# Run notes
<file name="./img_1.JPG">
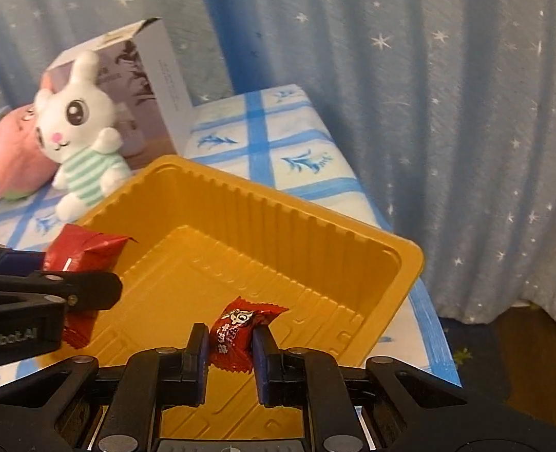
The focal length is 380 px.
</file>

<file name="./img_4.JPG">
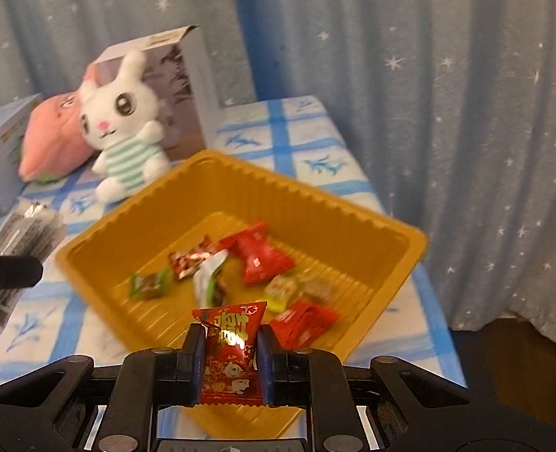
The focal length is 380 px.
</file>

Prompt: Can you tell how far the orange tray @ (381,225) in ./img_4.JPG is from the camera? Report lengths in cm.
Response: 31.2 centimeters

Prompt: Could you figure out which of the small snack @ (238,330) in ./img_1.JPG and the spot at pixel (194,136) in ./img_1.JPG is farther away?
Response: the spot at pixel (194,136) in ./img_1.JPG

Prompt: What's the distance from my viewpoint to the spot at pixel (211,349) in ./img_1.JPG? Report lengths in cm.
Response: 13.1 centimeters

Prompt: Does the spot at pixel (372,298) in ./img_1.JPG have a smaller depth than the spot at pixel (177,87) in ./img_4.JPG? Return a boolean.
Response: true

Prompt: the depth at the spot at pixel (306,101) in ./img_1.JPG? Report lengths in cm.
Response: 57.8 centimeters

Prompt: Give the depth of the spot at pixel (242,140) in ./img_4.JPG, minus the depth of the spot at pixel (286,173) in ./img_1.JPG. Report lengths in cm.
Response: 16.0 centimeters

